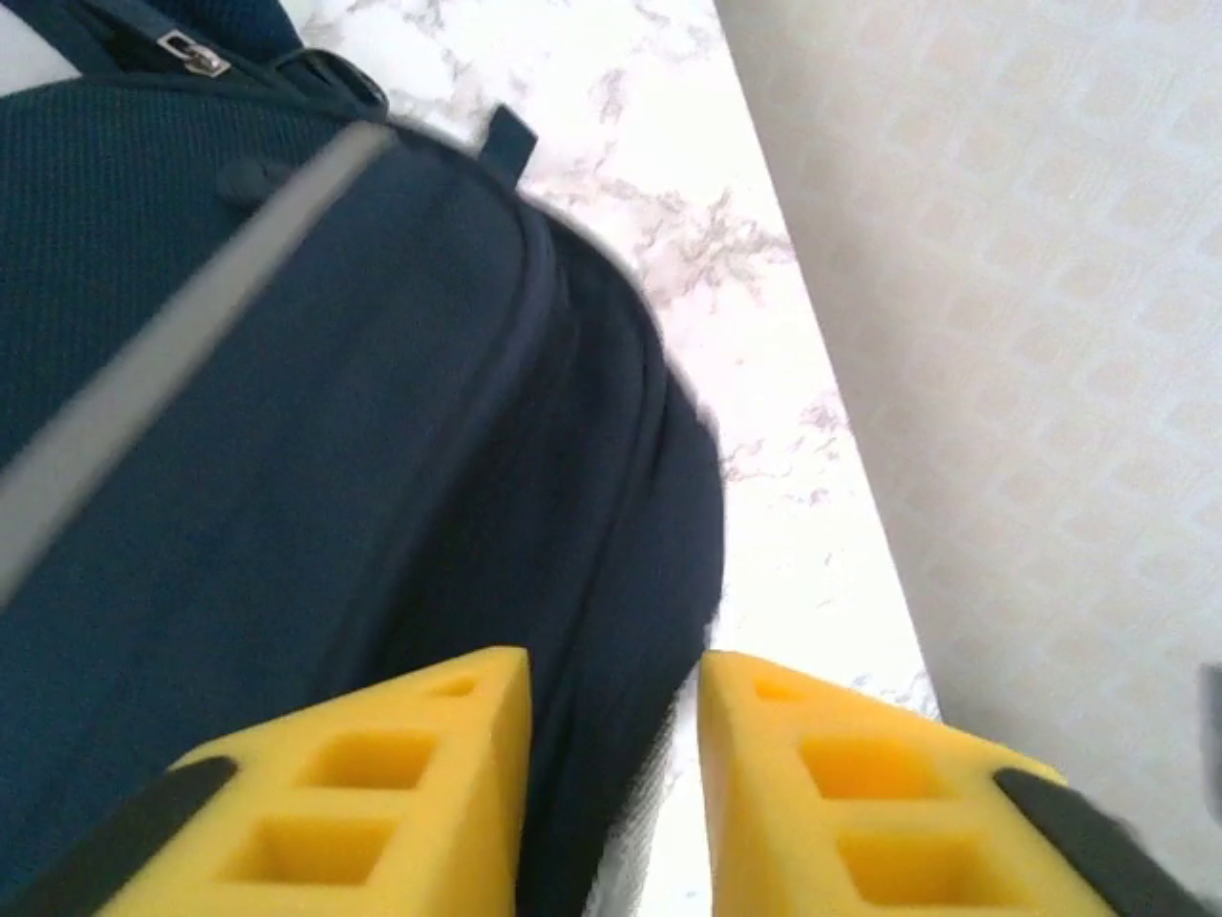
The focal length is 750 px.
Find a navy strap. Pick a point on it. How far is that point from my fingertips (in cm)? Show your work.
Where the fingertips would meet: at (615, 689), depth ≈ 9.5 cm
Navy strap: at (506, 151), depth ≈ 35.9 cm
Ahead = object depth − fingertip depth = 35.9 − 9.5 = 26.4 cm
Right of the fingertips ≈ -4.9 cm
Down from the fingertips ≈ -17.7 cm
Distance = √(ahead² + right² + down²) = √(26.4² + (-4.9)² + (-17.7)²) = 32.2 cm
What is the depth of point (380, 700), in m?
0.07
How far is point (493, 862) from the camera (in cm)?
7.4
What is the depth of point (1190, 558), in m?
0.47
